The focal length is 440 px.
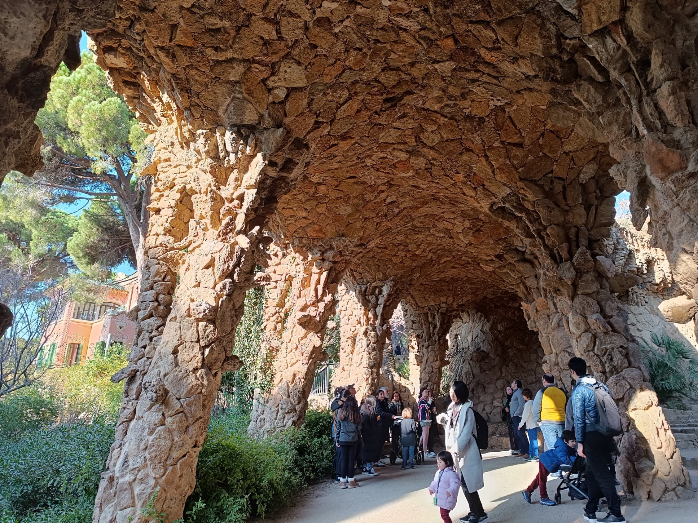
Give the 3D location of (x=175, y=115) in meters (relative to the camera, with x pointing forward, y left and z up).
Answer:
(3.83, 1.51, 1.28)

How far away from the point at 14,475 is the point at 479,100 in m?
5.56

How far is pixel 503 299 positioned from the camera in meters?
12.3

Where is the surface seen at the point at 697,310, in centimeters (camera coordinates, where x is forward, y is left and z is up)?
(219, -176, -25)

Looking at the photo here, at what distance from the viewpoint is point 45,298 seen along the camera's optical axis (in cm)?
850

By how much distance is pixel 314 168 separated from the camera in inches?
209

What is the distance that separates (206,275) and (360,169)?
8.84 feet

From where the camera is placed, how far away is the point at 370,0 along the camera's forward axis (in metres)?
3.14

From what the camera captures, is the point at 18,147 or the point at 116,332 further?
the point at 116,332

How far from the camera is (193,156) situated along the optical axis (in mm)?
4024

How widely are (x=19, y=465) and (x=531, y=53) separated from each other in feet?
18.5

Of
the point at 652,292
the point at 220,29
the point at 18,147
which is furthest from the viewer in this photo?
the point at 652,292

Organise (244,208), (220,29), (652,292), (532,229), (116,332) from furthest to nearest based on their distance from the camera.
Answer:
(116,332) → (652,292) → (532,229) → (244,208) → (220,29)

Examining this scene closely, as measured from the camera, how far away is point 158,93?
12.4 feet

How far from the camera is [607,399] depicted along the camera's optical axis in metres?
3.32

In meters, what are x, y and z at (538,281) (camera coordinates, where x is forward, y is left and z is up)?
(5.97, -2.59, -0.27)

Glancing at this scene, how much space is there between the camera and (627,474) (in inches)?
153

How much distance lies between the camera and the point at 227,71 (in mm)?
3452

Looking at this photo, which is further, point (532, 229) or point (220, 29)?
point (532, 229)

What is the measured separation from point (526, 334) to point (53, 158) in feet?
43.0

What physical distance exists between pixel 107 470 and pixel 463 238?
5682 mm

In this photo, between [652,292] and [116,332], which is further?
[116,332]

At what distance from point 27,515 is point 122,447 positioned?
1488 mm
